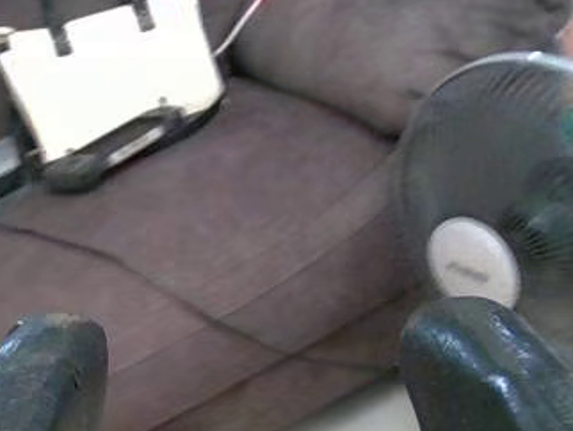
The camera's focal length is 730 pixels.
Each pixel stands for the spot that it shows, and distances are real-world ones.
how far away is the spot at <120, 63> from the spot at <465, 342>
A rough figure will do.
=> Approx. 0.99 m.
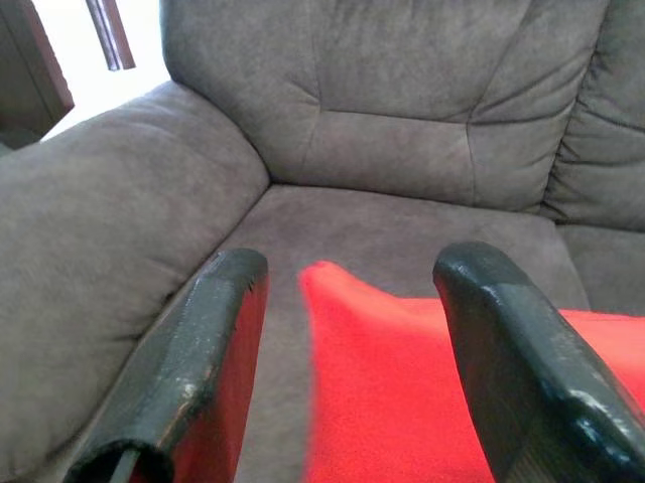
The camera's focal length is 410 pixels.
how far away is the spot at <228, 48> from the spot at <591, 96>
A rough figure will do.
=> Approx. 0.54 m.
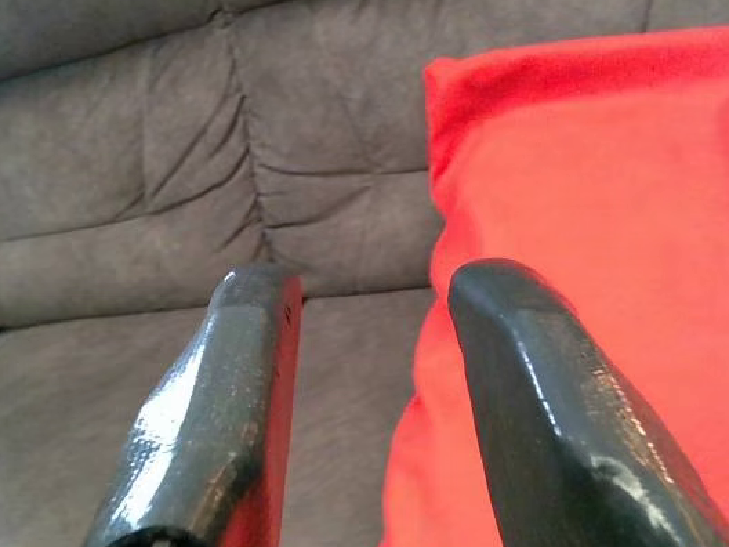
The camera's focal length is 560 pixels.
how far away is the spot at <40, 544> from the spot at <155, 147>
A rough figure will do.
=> Approx. 0.40 m.
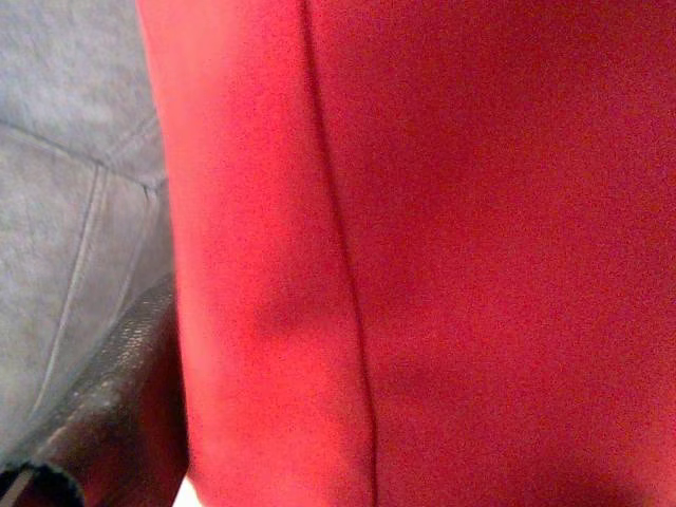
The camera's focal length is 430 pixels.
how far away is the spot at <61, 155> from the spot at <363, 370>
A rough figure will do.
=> Approx. 0.32 m.
